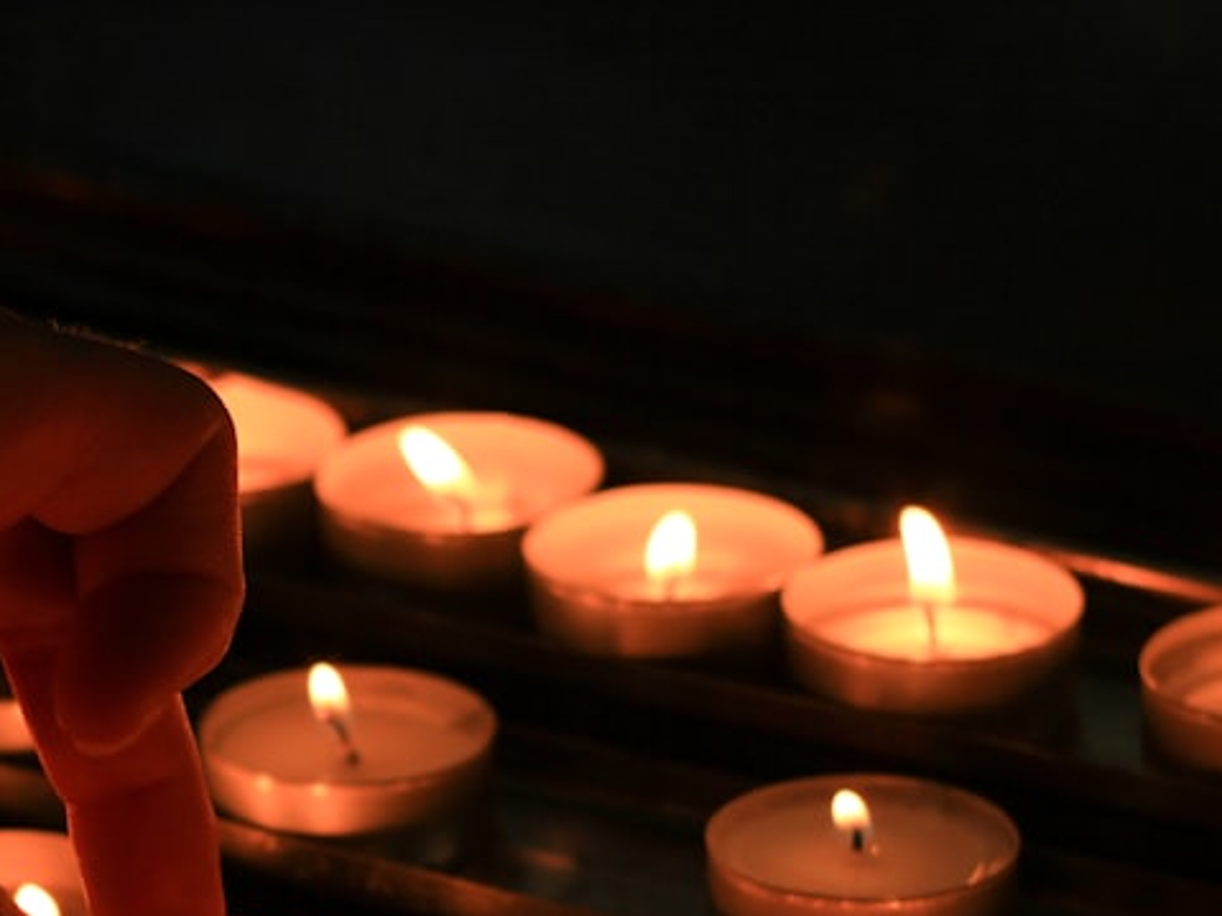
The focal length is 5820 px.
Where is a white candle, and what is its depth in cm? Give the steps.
Position in the image: (667, 570)
Edge pixels: (529, 580), (822, 552)
Apparent size = √((822 − 529)² + (580 − 552)²) = 294 px
Real size ≈ 4.1 cm
Depth = focal length × real size ÷ apparent size = 5820 × 4.1 ÷ 294 = 81.2 cm
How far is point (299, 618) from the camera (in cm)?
81.5
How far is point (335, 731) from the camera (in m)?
0.788
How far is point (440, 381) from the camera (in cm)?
86.5
